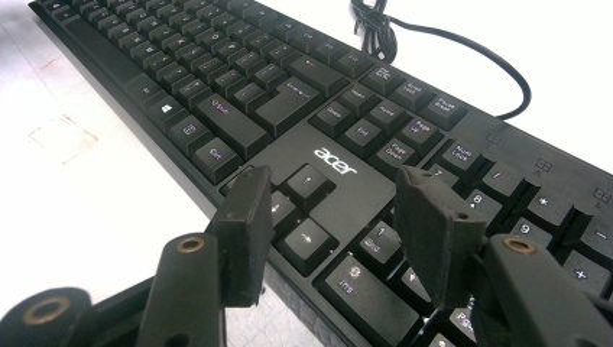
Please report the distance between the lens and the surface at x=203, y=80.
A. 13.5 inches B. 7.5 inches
B.
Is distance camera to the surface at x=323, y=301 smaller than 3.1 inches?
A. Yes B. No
B.
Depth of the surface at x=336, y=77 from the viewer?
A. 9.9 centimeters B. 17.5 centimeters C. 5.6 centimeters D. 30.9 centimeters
B.
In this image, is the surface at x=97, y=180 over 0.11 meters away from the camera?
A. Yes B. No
A.
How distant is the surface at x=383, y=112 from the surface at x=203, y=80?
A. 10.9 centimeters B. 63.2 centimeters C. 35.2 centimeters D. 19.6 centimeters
A.
